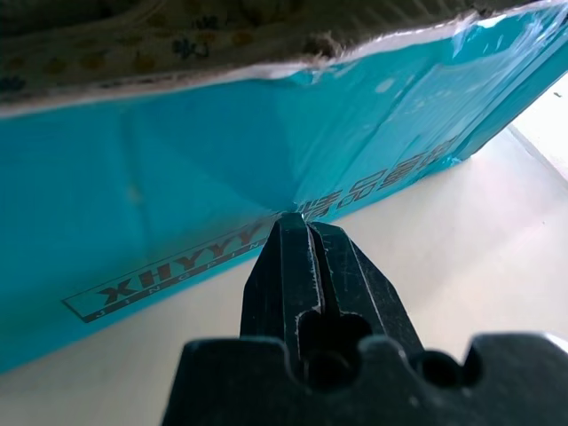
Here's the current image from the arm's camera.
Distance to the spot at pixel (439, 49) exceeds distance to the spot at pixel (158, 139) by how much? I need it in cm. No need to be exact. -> Around 2 cm
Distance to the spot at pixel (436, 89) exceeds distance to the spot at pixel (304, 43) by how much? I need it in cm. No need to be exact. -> Around 4 cm
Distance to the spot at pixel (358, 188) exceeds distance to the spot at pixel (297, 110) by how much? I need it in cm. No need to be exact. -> Around 7 cm
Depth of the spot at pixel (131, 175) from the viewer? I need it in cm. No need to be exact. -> Around 7 cm
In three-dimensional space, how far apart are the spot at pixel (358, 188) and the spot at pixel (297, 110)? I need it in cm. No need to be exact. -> Around 8 cm
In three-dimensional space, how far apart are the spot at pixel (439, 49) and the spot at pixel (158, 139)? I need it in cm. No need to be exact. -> Around 7 cm
